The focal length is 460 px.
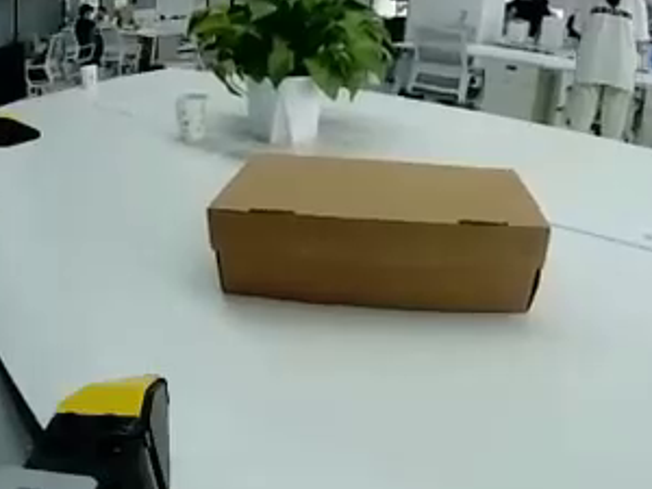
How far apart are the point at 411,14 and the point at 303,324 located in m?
5.74

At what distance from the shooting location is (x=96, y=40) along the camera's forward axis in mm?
5007

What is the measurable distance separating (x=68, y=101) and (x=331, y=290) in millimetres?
1307

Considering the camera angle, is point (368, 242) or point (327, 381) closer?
point (327, 381)

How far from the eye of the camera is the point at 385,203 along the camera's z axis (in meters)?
0.40

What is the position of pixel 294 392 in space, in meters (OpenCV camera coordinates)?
(-0.026, 0.109, 0.329)

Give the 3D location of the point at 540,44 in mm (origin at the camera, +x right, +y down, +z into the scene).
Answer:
(2521, -2393, 4690)

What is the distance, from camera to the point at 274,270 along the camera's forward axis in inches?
16.31

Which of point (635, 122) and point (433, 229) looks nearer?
point (433, 229)

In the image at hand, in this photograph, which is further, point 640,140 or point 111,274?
point 640,140

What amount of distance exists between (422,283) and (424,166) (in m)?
0.15

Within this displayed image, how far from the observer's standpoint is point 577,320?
381 mm

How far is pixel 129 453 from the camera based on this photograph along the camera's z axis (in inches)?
3.26

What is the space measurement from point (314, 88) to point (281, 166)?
41.8cm

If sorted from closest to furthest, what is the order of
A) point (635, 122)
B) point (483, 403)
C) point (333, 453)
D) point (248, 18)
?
1. point (333, 453)
2. point (483, 403)
3. point (248, 18)
4. point (635, 122)

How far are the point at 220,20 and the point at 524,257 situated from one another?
677 mm

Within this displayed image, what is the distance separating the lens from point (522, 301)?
15.46 inches

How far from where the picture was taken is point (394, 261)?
0.39 m

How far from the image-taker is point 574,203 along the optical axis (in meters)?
0.62

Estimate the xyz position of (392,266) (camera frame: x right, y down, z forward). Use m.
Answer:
(0.056, 0.019, 0.391)

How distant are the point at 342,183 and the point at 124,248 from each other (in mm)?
271

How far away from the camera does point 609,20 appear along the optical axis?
2.09m

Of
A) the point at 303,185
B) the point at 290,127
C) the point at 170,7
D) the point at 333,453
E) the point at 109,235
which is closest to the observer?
the point at 333,453
